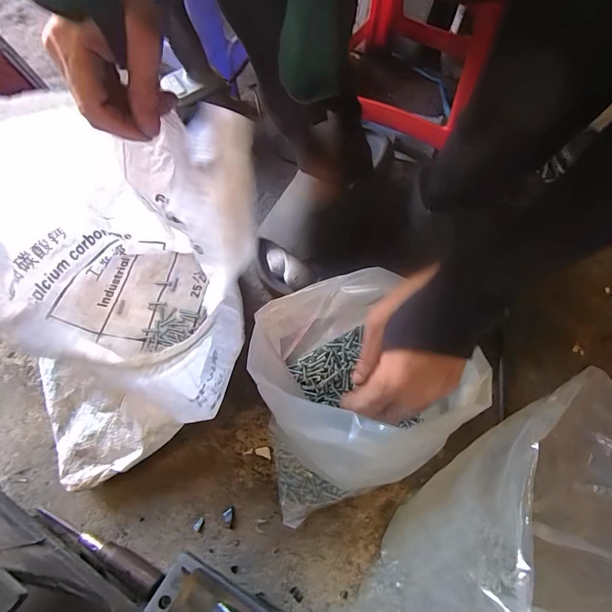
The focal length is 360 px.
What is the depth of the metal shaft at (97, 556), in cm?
35.5
